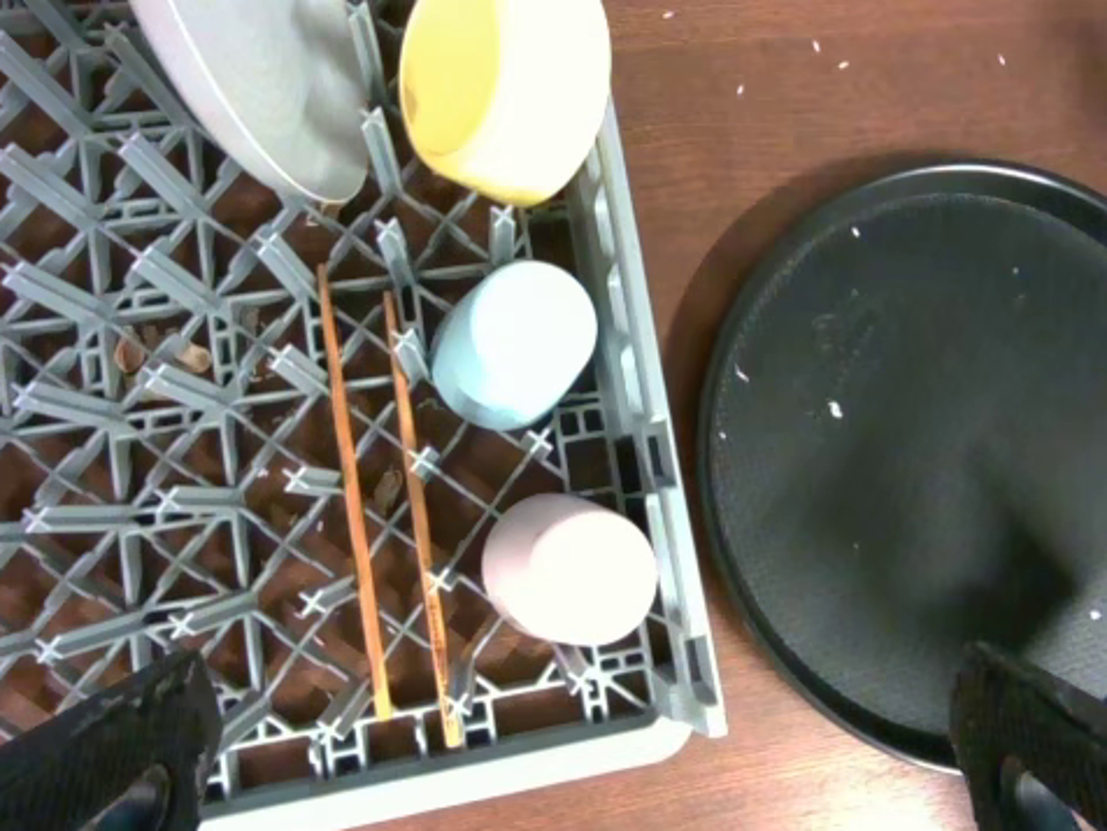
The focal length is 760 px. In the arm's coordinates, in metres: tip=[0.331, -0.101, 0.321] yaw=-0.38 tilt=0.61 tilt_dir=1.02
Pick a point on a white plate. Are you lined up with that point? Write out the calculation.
White plate: pixel (254, 94)
Spot straight below the gripper: (522, 579)
Gap right in the image ≈ -0.119 m
Gap up in the image ≈ 0.201 m
Image right, in the arm's axes = (cos(yaw), sin(yaw)) = (cos(-0.38), sin(-0.38)) = (0.929, -0.371)
Image up, in the arm's axes = (-sin(yaw), cos(yaw)) = (0.371, 0.929)
Move = gap right × image right + gap up × image up = -0.119 × (0.929, -0.371) + 0.201 × (0.371, 0.929) = (-0.036, 0.231) m
Target = tip + move = (0.331, -0.101) + (-0.036, 0.231) = (0.295, 0.130) m
Length of the move = √((-0.036)² + 0.231²) = 0.234 m
Lined up (within 0.02 m)? 0.234 ≥ 0.02, so no
